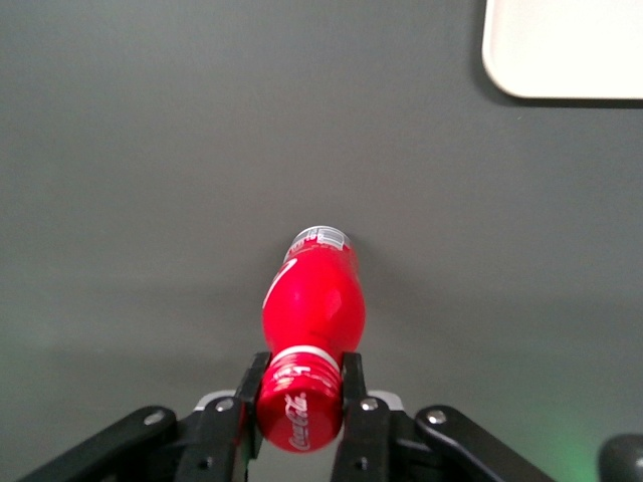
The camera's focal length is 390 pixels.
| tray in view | true |
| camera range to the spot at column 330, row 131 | 11.7 inches |
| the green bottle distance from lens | no green bottle visible |
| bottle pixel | column 310, row 301 |
